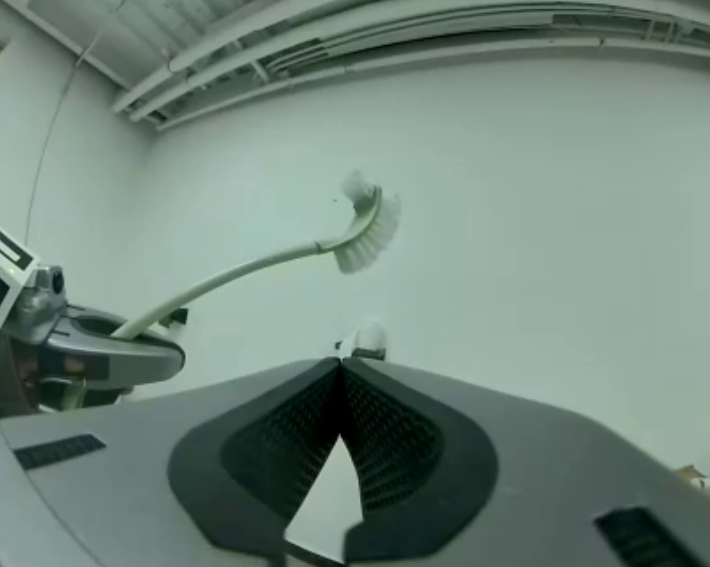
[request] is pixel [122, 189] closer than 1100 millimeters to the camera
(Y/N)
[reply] N
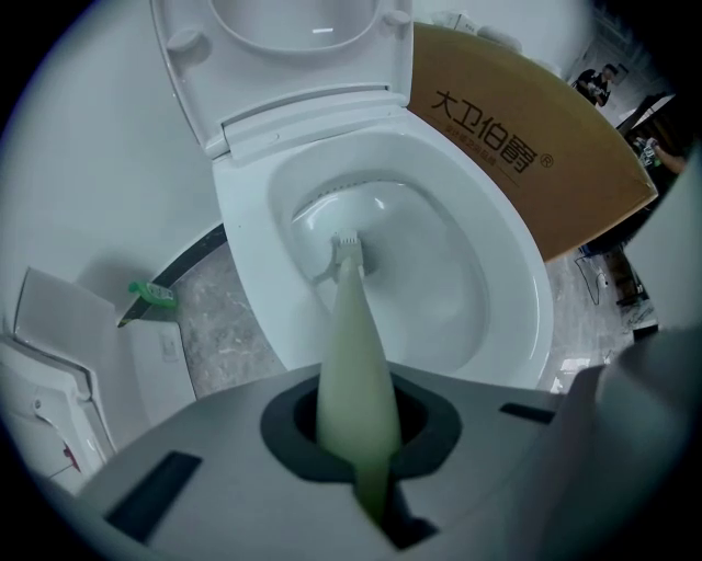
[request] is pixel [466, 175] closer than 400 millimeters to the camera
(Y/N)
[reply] Y
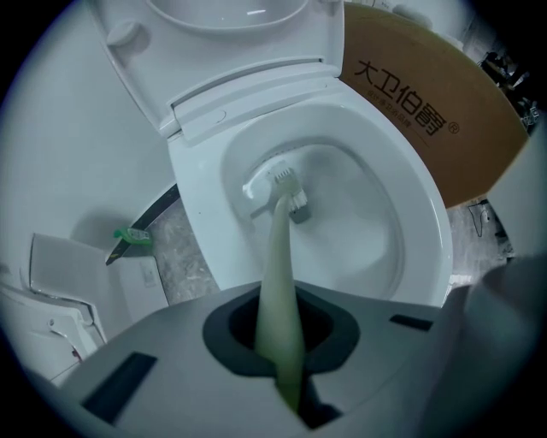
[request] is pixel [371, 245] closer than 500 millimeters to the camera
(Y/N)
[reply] Y
